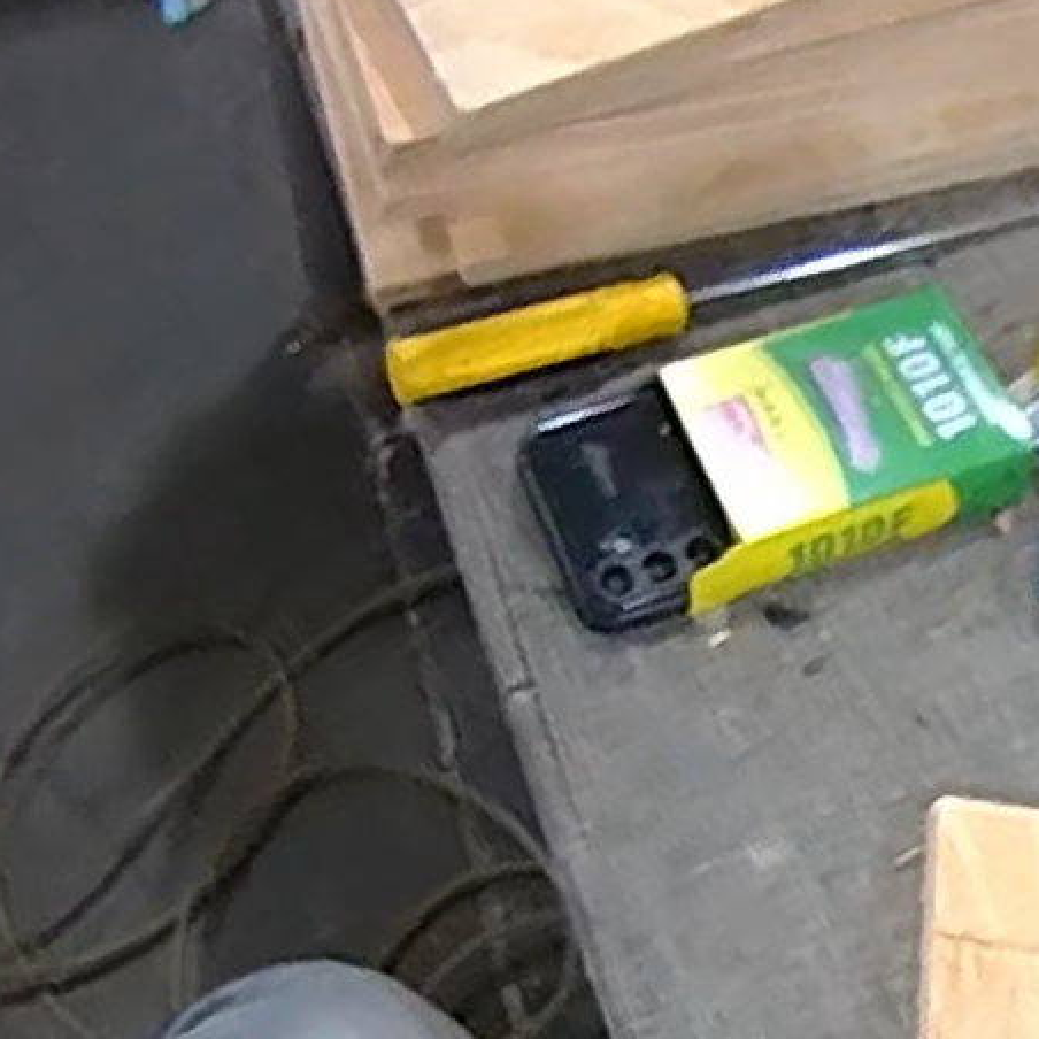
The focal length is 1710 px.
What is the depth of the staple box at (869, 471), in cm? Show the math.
Endpoints: (687, 585), (1035, 464)
Actual span ≈ 13.0 cm
Apparent span = sqrt((1035 - 687)^2 + (585 - 464)^2) = 368 px
Distance = focal length * actual span / apparent span = 1710 * 13.0 / 368 = 60.4 cm
